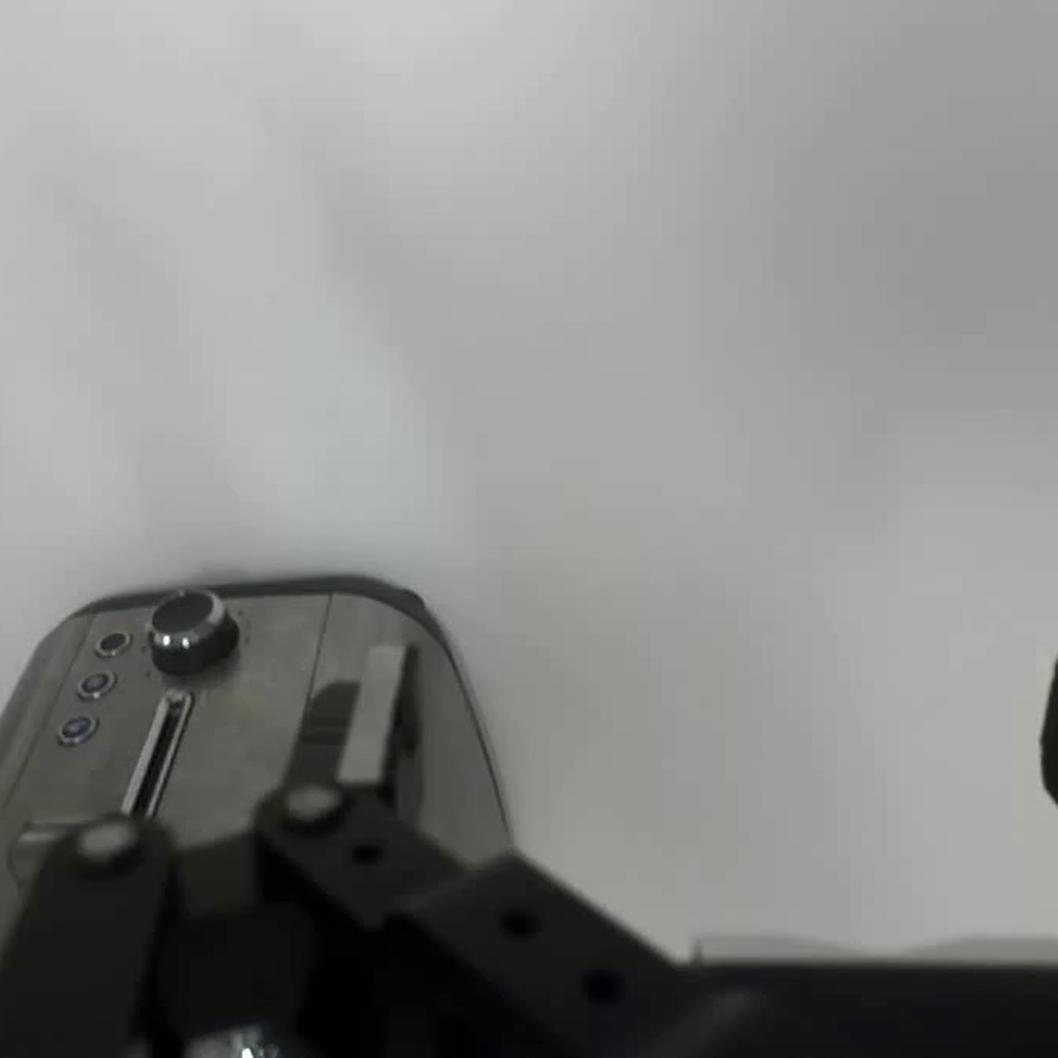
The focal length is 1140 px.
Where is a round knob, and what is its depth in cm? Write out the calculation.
Location: (192, 626)
Opposite edges: (150, 651), (228, 612)
Apparent size = √((228 − 150)² + (651 − 612)²) = 87 px
Physical size ≈ 2.5 cm
Distance from the camera = focal length × physical size ÷ apparent size = 1140 × 2.5 ÷ 87 = 32.8 cm
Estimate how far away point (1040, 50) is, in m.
0.288
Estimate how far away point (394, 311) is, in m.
0.336
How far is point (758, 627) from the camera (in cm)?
38.3
